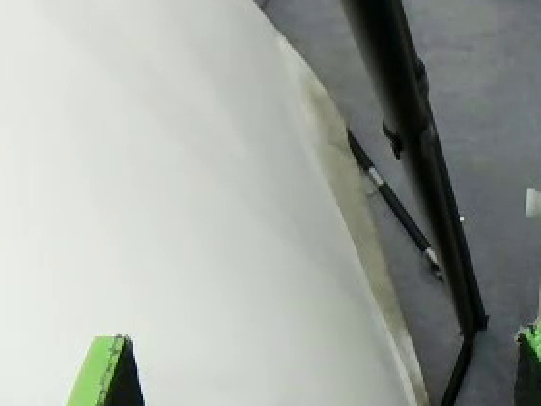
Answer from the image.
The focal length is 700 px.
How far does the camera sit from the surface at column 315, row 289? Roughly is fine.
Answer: Close to 1020 mm.
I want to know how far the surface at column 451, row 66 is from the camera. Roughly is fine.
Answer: About 1663 mm from the camera.
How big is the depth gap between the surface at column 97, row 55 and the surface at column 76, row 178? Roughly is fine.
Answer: I'd say 106 mm.
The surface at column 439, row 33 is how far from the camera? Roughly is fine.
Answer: 1703 mm or so.
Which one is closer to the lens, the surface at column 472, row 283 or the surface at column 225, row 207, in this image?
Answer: The surface at column 225, row 207 is nearer the lens.
